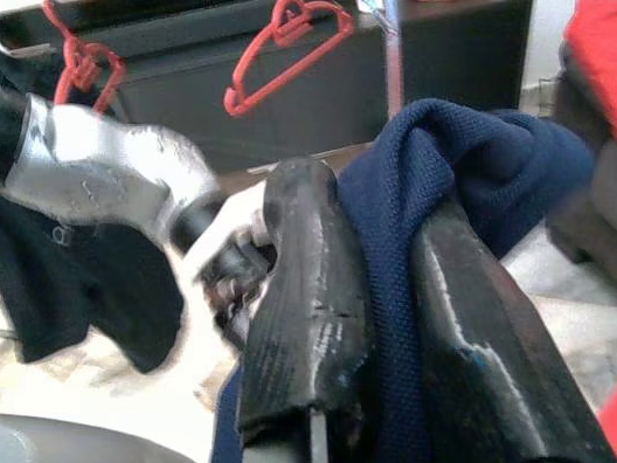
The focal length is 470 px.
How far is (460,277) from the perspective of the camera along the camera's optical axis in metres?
0.060

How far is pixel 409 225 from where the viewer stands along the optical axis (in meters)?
0.069

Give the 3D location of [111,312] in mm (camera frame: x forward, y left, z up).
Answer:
(844, 348, -145)

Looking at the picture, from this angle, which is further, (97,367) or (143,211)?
(97,367)

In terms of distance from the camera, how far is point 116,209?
298 mm

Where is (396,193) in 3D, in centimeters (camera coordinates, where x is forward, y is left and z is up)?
(7.1, -1.3, 0.6)

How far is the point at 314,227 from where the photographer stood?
68 mm

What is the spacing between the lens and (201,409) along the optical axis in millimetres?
985

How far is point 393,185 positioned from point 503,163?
2.8 centimetres

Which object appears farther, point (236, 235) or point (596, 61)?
point (596, 61)

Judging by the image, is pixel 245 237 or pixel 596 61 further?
pixel 596 61

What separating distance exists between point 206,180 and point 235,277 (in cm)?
7.3

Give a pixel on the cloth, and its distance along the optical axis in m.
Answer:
(389,278), 0.066 m

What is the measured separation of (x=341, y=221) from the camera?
71 millimetres

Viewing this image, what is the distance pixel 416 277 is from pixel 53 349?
2.767 ft

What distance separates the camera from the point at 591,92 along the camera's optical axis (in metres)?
0.869

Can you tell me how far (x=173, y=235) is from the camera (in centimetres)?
29.3

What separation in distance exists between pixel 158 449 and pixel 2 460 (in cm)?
10.8
